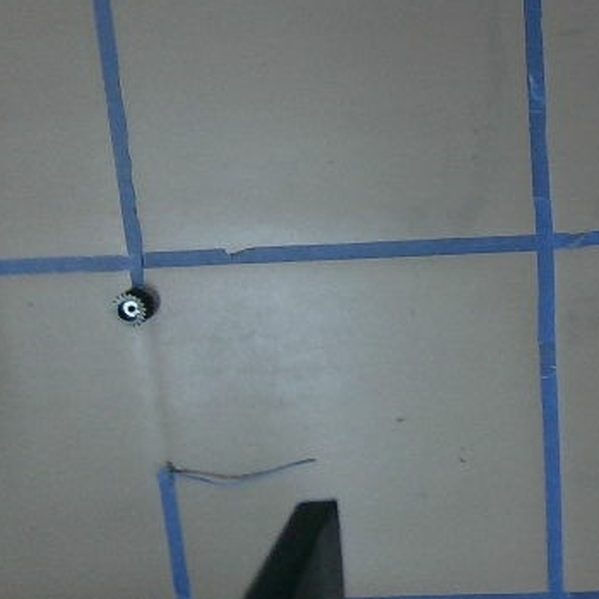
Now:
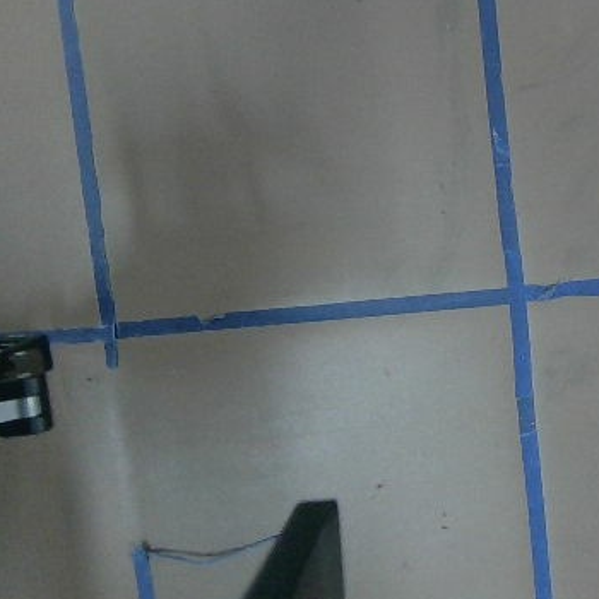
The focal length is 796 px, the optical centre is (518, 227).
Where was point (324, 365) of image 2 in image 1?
[350, 302]
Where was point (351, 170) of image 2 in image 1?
[383, 109]
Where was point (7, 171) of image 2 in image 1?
[31, 95]
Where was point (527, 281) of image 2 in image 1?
[556, 229]
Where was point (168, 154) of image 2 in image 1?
[196, 85]
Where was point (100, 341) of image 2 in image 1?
[126, 270]
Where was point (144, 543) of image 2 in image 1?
[169, 464]
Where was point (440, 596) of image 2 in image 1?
[456, 525]
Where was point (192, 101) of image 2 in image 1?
[222, 31]
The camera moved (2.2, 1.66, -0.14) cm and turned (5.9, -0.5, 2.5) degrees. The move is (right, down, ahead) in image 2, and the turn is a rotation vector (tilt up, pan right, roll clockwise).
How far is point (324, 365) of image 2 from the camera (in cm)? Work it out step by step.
Match in image 1: (350, 302)
Lens distortion: small
Corrected for the turn = (350, 302) rotated by (-5.9, 0.5, -2.5) degrees = (360, 393)
Shift in x = 360 - 324 = 36 px
Pixels from centre = 360 - 518 = -158 px
Depth = (focal length * move right - pixels from centre * move ahead) / shift = (796 * 2.2 - (-158) * (-0.14)) / 36 = (1751.2 - 22.12) / 36 = 1729.08 / 36 = 48.0 cm
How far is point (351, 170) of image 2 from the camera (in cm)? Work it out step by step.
Match in image 1: (383, 109)
Lens distortion: small
Corrected for the turn = (383, 109) rotated by (-5.9, 0.5, -2.5) degrees = (388, 198)
Shift in x = 388 - 351 = 37 px
Pixels from centre = 388 - 518 = -130 px
Depth = (focal length * move right - pixels from centre * move ahead) / shift = (796 * 2.2 - (-130) * (-0.14)) / 37 = (1751.2 - 18.2) / 37 = 1733 / 37 = 46.8 cm
